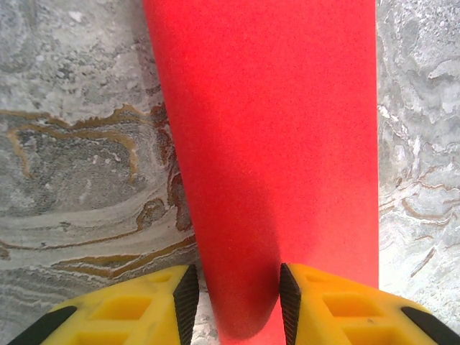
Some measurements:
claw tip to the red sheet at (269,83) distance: 6.4 centimeters
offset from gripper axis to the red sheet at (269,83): 0.9 centimeters to the right, 5.9 centimeters up
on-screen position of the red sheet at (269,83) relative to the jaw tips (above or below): above
